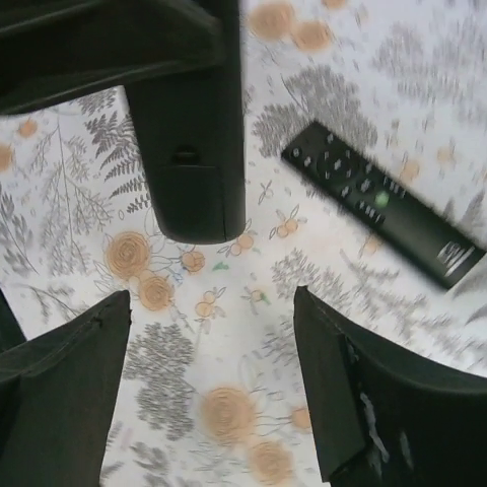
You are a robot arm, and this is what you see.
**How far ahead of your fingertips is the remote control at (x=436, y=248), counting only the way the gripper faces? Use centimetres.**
8.6

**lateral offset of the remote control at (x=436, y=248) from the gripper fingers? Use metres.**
right: 0.146

